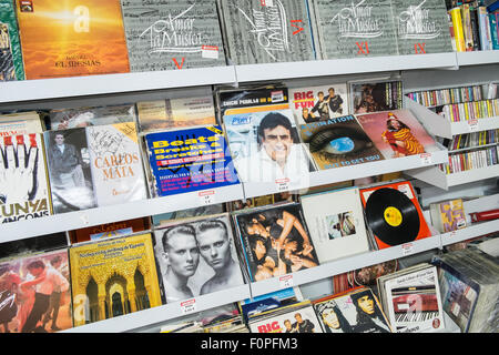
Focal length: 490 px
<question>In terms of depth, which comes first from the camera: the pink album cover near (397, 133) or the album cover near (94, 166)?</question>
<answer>The album cover</answer>
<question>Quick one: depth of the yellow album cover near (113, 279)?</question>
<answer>1.67 m</answer>
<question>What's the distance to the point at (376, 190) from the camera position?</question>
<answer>2.02 m</answer>
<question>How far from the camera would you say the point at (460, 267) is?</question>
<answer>1.93 m</answer>
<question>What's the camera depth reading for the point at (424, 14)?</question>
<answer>1.98 m</answer>
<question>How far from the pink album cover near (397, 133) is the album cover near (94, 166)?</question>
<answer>1.18 m</answer>
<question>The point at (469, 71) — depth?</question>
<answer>2.29 m</answer>
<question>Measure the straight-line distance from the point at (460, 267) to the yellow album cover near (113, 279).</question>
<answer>1.33 m</answer>
